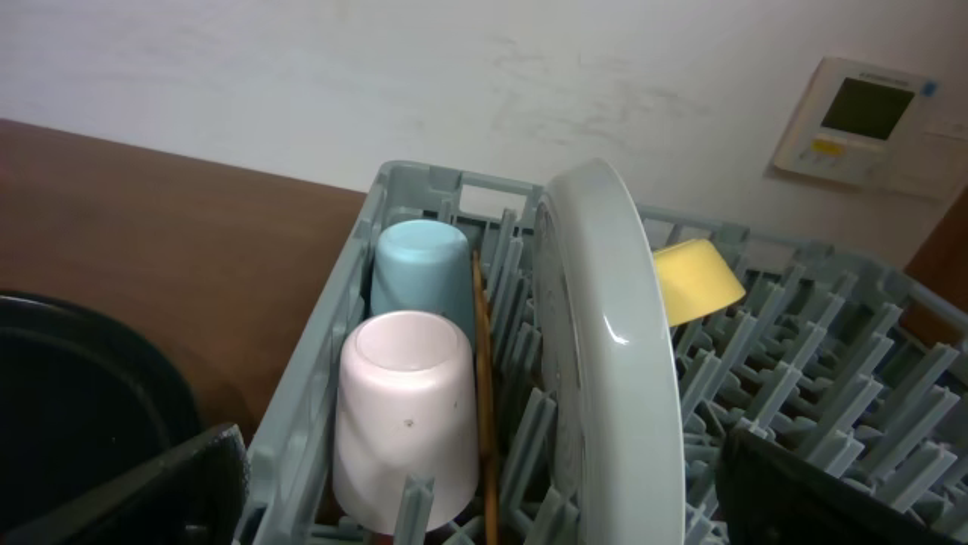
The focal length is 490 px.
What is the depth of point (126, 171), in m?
0.540
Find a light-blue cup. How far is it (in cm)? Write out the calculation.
Position in the image: (421, 262)
Opposite edges: (372, 283), (471, 283)
Size in pixels = 471 − 372 = 99 px
True size ≈ 6.2 cm
Distance = focal length × true size ÷ size in pixels = 490 × 6.2 ÷ 99 = 30.7 cm
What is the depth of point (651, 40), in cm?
51.9
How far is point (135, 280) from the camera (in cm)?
38.3
